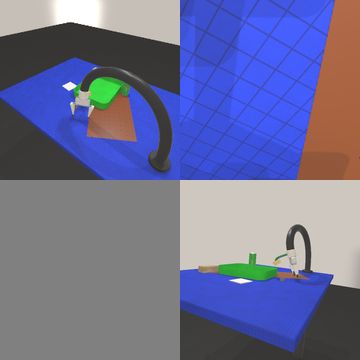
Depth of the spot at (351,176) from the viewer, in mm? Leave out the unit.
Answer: 139
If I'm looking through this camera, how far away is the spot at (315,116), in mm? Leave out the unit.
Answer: 115
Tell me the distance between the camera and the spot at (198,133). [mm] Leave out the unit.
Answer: 115
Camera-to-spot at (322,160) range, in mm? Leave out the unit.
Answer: 131
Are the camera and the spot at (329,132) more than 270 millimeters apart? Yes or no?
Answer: no
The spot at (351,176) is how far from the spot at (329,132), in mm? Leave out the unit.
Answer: 34
